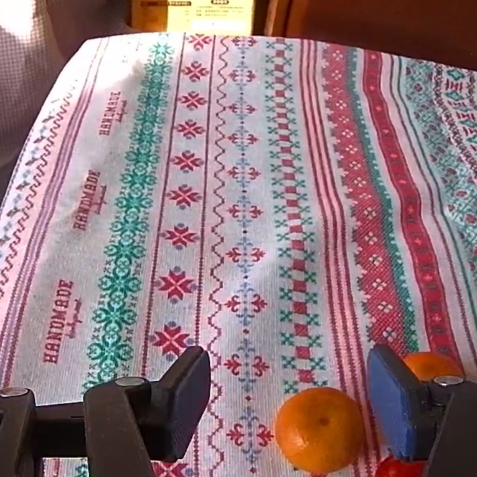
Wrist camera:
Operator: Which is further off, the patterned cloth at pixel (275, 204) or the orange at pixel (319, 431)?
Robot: patterned cloth
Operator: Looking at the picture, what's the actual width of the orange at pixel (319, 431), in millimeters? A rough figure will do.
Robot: 32
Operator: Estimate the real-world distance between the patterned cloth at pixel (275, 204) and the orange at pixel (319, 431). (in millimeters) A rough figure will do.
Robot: 136
